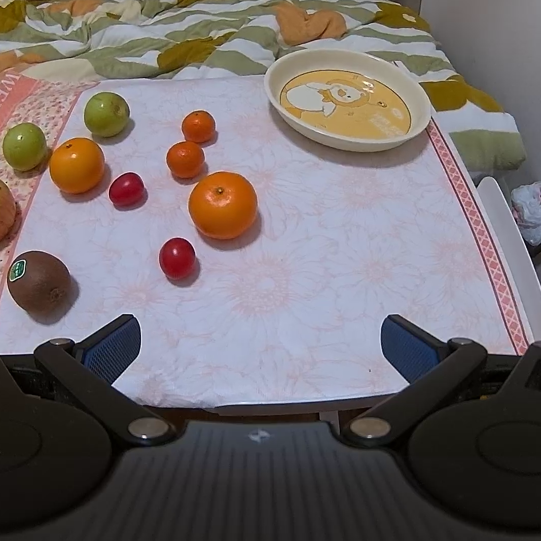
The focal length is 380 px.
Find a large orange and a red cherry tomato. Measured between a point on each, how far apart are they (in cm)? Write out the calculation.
Large orange: pixel (222, 204), depth ≈ 30.1 cm
Red cherry tomato: pixel (177, 256), depth ≈ 28.9 cm
Difference in the image plane ≈ 5.4 cm
Depth difference = 30.1 − 28.9 = 1.2 cm
Straight-line distance = √(difference in the image plane² + depth difference²) = √(5.4² + 1.2²) = 5.5 cm
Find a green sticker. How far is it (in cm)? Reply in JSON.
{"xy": [17, 270], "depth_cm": 25.8}
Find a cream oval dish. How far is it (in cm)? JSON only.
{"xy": [344, 98], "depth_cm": 44.6}
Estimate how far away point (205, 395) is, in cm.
24.9
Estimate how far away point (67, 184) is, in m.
0.33
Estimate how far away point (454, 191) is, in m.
0.36
